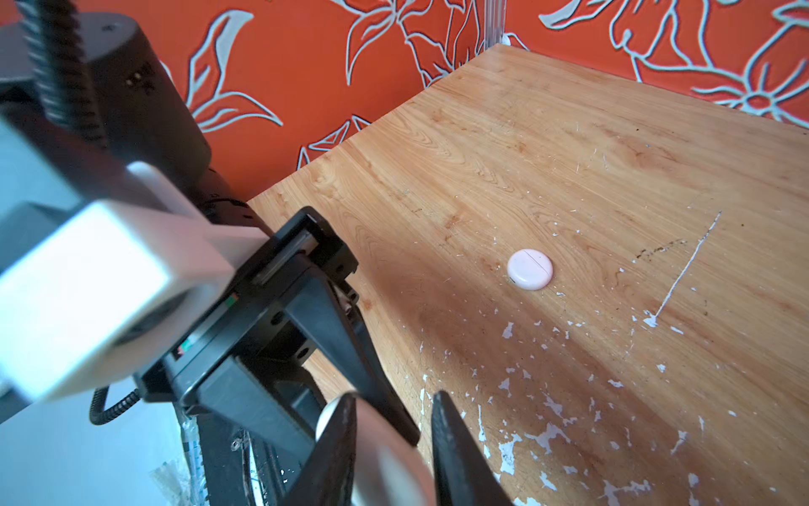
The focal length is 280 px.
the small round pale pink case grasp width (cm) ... 5.2
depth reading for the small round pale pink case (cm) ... 33.8
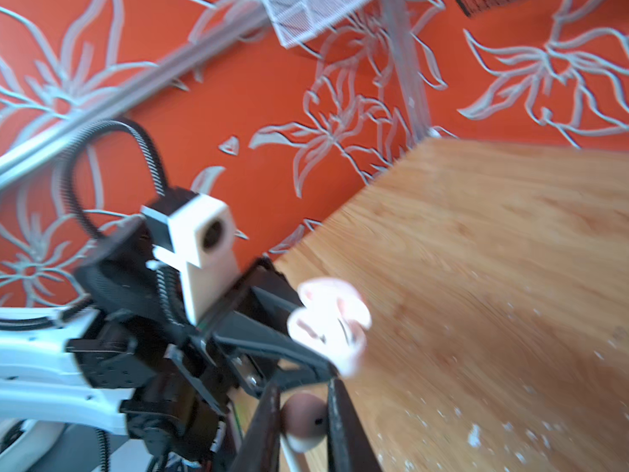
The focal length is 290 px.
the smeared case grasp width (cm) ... 4.6
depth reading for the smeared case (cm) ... 16.6
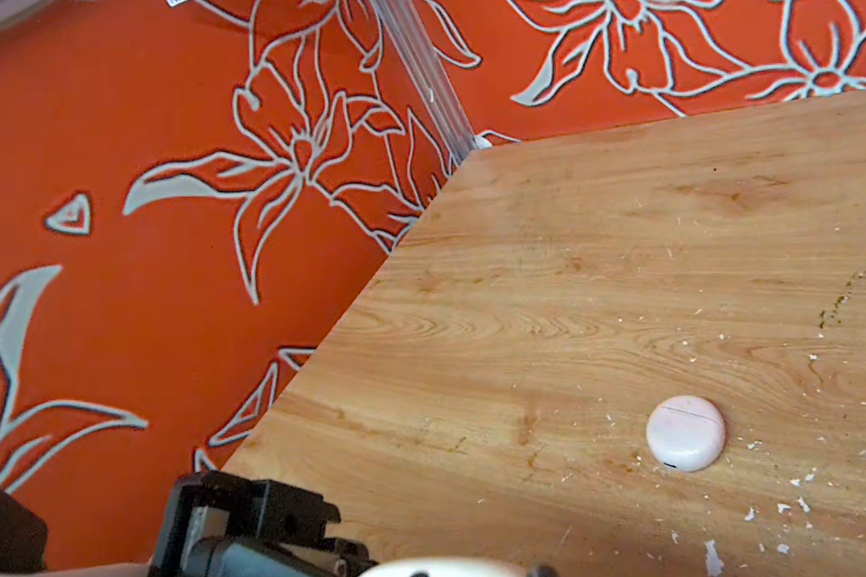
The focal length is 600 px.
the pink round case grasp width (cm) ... 5.0
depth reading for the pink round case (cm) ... 38.9
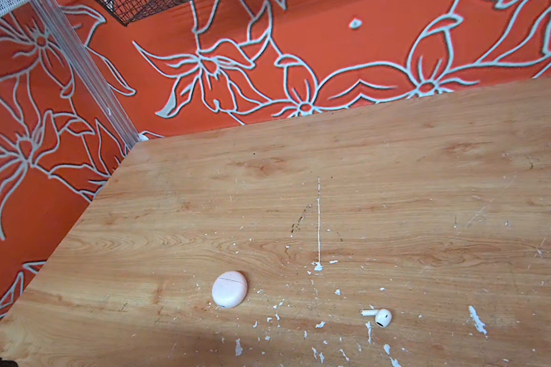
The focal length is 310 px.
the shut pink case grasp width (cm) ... 5.0
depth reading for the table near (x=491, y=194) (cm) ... 40.1
